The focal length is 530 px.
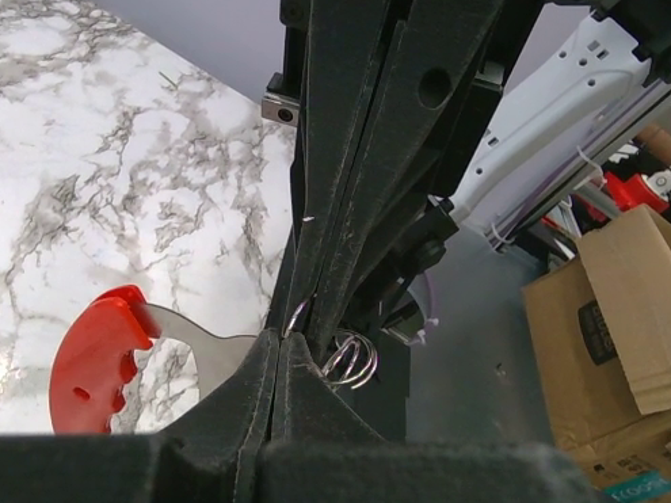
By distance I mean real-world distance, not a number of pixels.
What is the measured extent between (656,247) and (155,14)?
67.7 centimetres

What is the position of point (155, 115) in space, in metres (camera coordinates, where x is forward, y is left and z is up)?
(0.581, 0.199, 0.149)

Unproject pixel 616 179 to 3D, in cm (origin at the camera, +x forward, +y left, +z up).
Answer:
(129.8, -66.3, 16.9)

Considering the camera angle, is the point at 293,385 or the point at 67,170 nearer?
the point at 293,385

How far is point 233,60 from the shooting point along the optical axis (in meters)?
0.732

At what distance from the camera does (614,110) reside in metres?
0.722

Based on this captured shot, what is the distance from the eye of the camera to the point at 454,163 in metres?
0.185

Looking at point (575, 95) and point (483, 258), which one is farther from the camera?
point (483, 258)

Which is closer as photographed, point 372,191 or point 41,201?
point 372,191

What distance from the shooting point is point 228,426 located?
0.263 ft

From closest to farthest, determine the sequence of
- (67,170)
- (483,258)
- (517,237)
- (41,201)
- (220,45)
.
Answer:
1. (41,201)
2. (67,170)
3. (220,45)
4. (483,258)
5. (517,237)

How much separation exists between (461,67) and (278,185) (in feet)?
1.658

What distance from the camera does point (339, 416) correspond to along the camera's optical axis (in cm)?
8.6

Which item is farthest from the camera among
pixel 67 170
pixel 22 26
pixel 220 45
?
pixel 220 45

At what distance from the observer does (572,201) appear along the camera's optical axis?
1243mm

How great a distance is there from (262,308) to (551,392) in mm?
373

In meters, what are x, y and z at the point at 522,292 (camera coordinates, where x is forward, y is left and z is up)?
(0.771, -0.266, -0.059)

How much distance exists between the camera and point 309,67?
141 mm

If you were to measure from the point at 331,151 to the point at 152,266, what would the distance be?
0.343m

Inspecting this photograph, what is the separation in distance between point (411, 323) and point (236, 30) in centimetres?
44.5

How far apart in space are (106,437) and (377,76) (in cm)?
12.4

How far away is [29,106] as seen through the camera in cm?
48.2

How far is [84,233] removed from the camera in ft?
1.402
